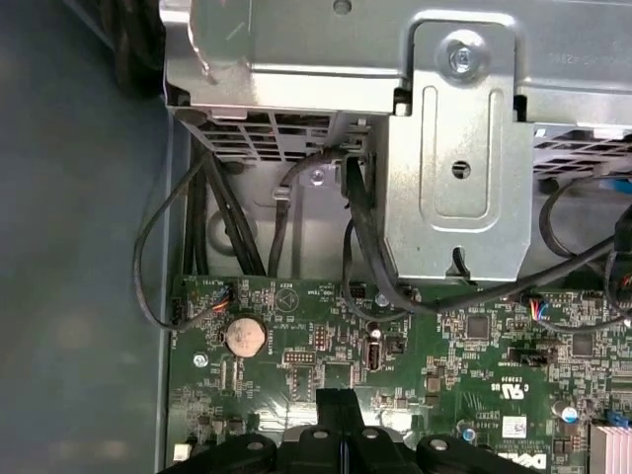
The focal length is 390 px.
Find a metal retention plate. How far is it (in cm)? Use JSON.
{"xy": [459, 155], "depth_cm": 12.6}
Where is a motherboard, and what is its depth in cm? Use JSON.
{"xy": [477, 374], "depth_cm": 20.8}
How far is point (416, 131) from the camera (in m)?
0.13
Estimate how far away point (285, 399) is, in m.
0.21
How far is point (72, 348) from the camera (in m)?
0.12
